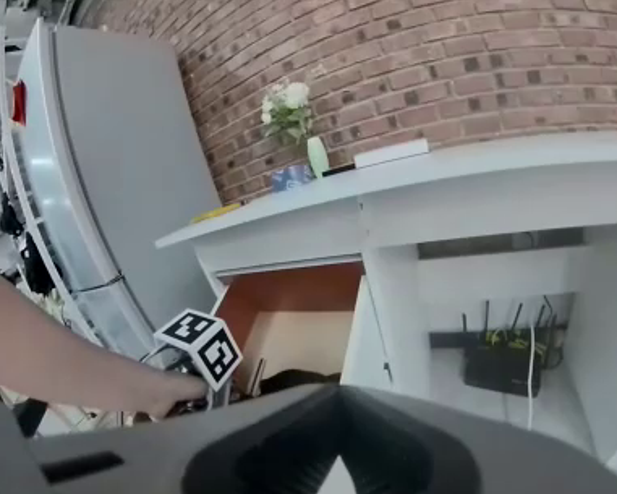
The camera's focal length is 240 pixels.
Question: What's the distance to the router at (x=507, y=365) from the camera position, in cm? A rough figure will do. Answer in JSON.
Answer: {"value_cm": 60}

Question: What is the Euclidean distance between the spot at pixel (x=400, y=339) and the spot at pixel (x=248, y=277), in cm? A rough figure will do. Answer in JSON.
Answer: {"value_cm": 28}

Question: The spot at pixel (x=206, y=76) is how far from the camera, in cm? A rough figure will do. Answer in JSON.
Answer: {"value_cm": 86}

